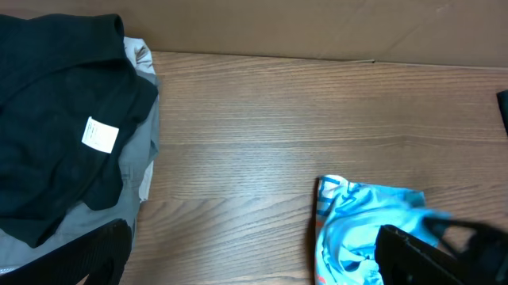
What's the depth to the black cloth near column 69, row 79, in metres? ~0.255 metres
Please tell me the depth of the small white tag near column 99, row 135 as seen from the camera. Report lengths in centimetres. ~24.7 centimetres
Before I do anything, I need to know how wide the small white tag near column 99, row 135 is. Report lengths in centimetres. ~3.0 centimetres
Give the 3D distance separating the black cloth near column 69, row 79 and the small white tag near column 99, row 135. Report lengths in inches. ~2.6 inches
